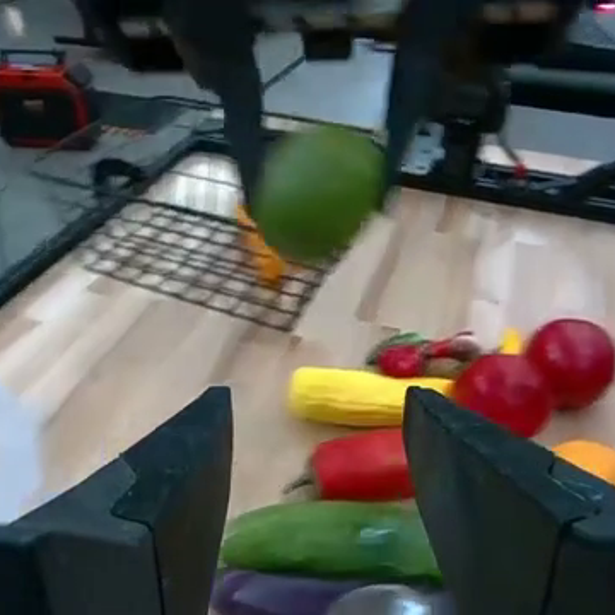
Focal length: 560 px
Question: Can you estimate how wide the green lime at (320, 188) actually is in cm? Just the number.
Answer: 4.1

Question: I'm wondering how far the green lime at (320, 188) is from the long red pepper at (357, 470). [cm] Just the number.
Answer: 22.8

Question: What's the distance to the long red pepper at (357, 470) from the camera position in cm? Just the number.
Answer: 35.8

